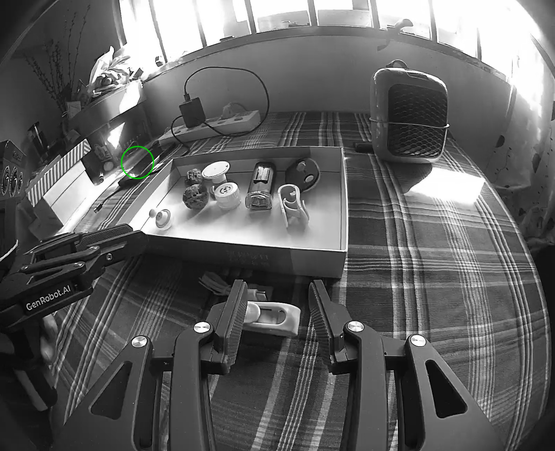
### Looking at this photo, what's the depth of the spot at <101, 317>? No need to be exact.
155 millimetres.

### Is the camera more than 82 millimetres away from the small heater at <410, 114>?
Yep.

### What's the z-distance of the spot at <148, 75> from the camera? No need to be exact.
426 millimetres.

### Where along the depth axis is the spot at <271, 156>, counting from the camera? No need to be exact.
249 millimetres.

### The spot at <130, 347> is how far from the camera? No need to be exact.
59 millimetres.

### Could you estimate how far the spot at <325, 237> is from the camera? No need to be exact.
184 millimetres.

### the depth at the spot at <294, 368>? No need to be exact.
117 millimetres.

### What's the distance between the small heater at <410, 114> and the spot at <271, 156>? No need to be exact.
184 millimetres.

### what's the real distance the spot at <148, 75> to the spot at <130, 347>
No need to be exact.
716 millimetres.

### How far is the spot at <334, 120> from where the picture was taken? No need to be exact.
388 millimetres.

